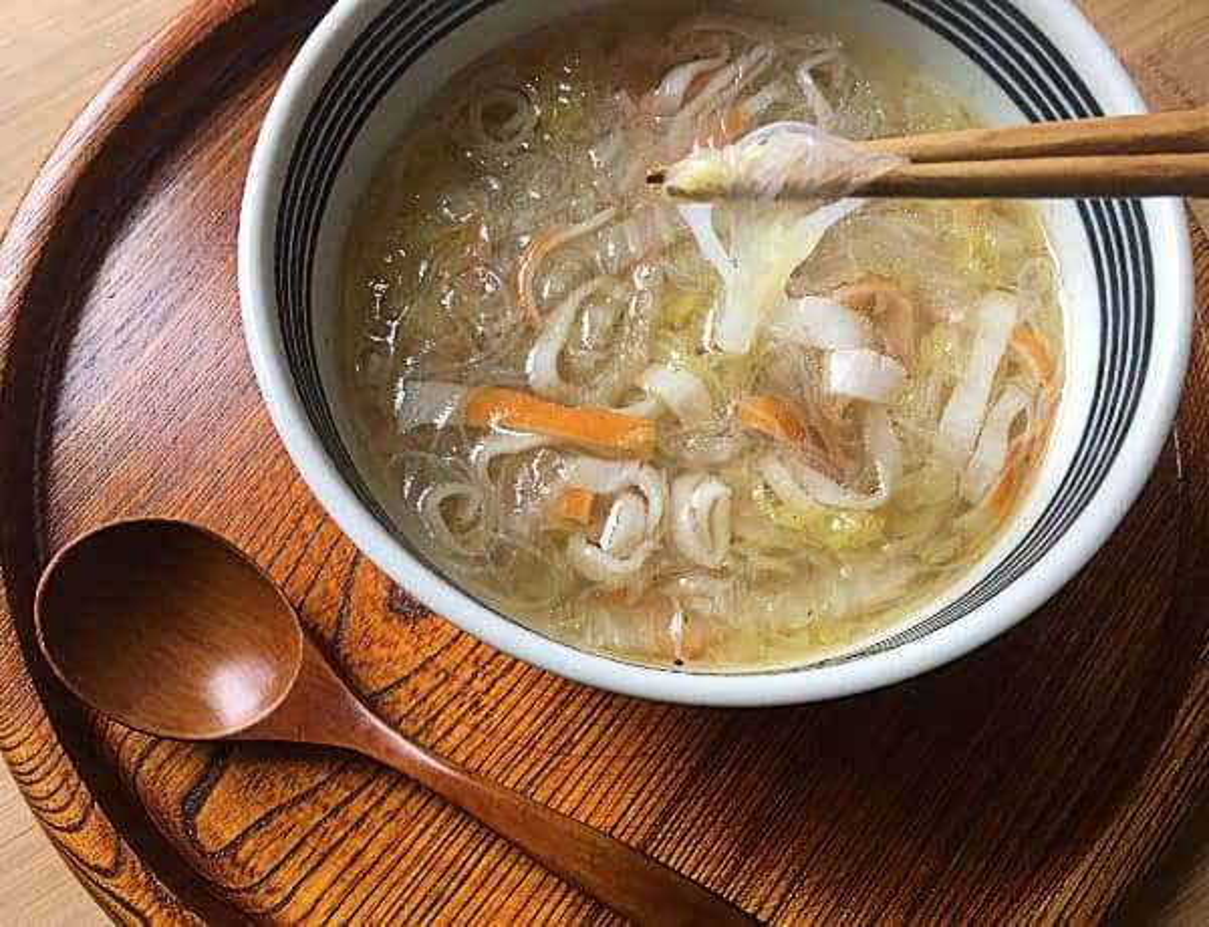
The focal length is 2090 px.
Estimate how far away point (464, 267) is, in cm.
34.4
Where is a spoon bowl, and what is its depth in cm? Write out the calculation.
Pixel: (168, 629)
Edge pixels: (43, 581), (295, 680)
Size in the image = √((295 - 43)² + (680 - 581)²) = 271 px
True size ≈ 4.3 cm
Depth = focal length × true size / size in the image = 2090 × 4.3 / 271 = 33.2 cm
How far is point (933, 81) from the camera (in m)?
0.352
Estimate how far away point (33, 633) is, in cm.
33.4
